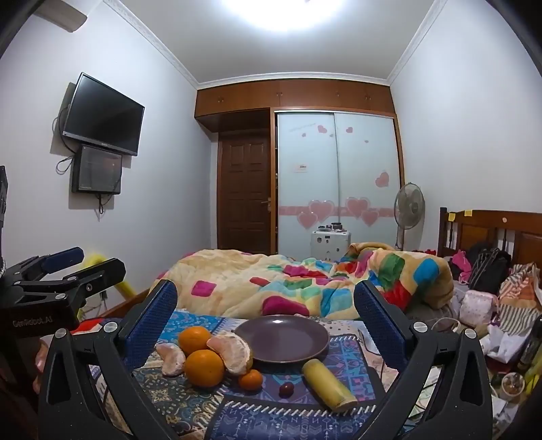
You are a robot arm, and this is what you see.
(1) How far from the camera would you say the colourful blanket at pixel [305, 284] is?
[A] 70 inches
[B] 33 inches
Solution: [B]
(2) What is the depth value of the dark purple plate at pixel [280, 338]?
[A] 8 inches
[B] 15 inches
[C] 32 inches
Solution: [B]
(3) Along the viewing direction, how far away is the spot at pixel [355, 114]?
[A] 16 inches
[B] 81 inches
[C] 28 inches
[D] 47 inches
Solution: [B]
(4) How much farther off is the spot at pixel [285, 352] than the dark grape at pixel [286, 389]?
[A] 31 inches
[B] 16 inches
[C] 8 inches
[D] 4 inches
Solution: [D]
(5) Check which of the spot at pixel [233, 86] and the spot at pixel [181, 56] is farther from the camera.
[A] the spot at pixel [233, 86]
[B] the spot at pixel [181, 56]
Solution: [A]
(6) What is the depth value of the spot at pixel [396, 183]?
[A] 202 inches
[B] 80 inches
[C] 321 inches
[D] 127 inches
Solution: [B]
